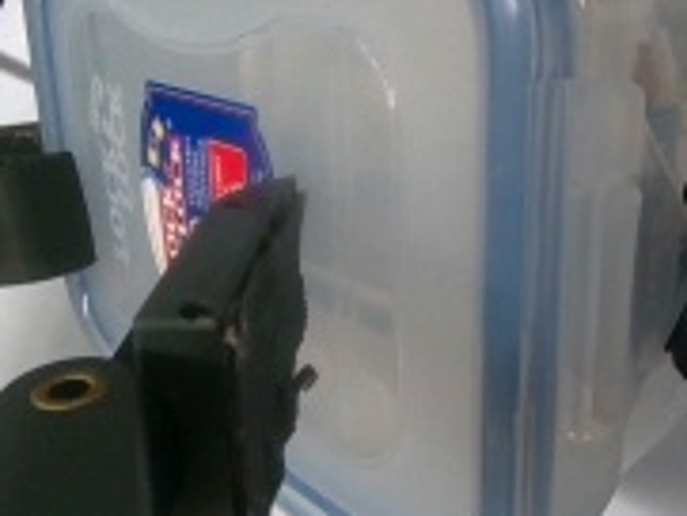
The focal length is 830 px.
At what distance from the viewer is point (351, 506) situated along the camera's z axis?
0.108m

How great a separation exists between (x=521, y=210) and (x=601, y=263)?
0.011 metres

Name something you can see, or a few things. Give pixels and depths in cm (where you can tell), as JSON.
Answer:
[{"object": "label", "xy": [199, 184]}, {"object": "box", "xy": [362, 172], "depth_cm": 9.1}]

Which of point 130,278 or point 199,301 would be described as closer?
point 199,301

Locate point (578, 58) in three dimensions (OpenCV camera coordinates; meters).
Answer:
(0.021, -0.018, 0.071)

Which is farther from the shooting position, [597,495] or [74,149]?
[74,149]

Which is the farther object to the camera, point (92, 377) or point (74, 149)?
point (74, 149)

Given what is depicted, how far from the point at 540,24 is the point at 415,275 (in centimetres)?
3.0

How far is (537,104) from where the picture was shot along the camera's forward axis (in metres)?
0.071

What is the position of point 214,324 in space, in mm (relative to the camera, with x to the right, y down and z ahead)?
(-11, 6, 72)

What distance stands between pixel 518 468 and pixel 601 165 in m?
0.031

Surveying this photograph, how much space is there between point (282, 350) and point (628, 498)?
0.091 metres

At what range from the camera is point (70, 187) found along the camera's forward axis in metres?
0.162

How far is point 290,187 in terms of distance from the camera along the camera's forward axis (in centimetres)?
10.0

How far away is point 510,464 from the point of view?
0.272 ft

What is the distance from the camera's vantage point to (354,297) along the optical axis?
9.7cm

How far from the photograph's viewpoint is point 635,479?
15.1 cm

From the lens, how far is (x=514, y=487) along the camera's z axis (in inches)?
3.29
